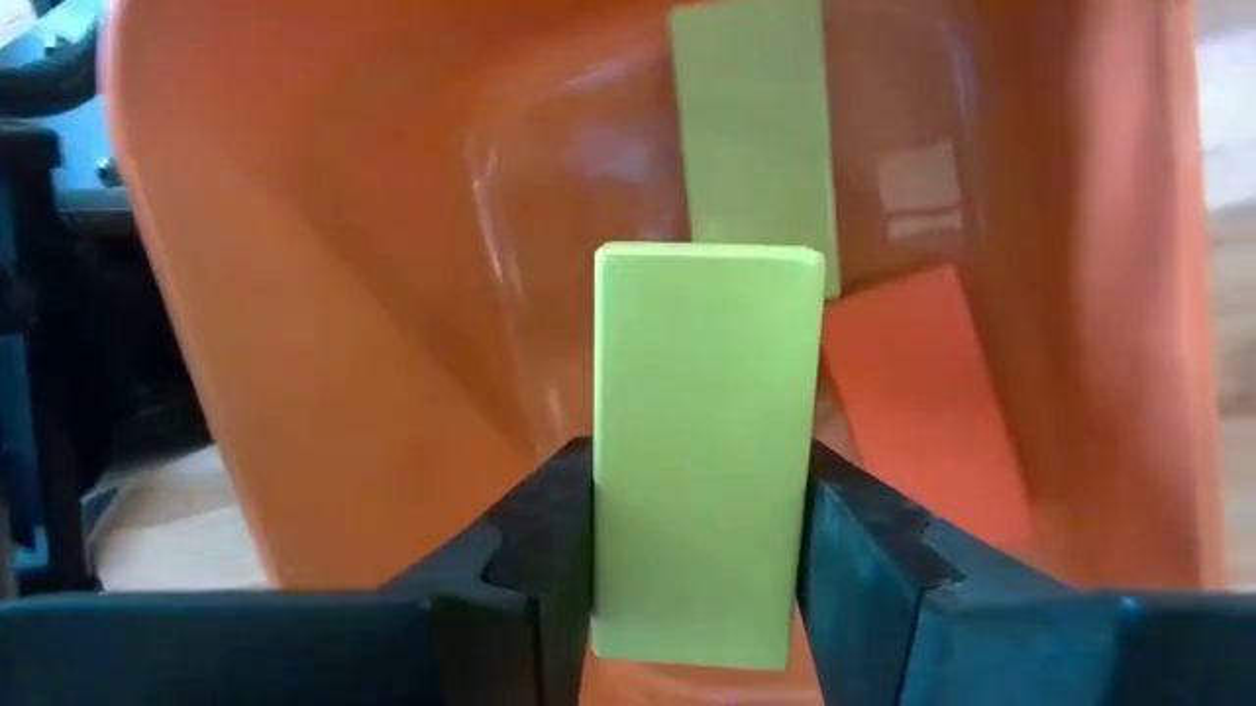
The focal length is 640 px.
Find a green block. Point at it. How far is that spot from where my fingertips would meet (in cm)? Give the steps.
Where the fingertips would meet: pixel (691, 469), depth ≈ 11.0 cm
Green block: pixel (703, 306), depth ≈ 8.3 cm
Forward = object depth - fingertip depth = 8.3 - 11.0 = -2.7 cm
Right of the fingertips ≈ -0.1 cm
Down from the fingertips ≈ -2.6 cm
Distance = √(forward² + right² + down²) = √((-2.7)² + (-0.1)² + (-2.6)²) = 3.7 cm
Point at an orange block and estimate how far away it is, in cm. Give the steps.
Position in the image: (905, 361)
Opposite edges: (856, 446), (996, 401)
Size in the image = √((996 - 856)² + (446 - 401)²) = 147 px
Real size ≈ 3.1 cm
Depth = focal length × real size / size in the image = 640 × 3.1 / 147 = 13.5 cm
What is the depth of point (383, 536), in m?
0.137
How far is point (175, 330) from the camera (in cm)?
10.7
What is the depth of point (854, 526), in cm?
7.4
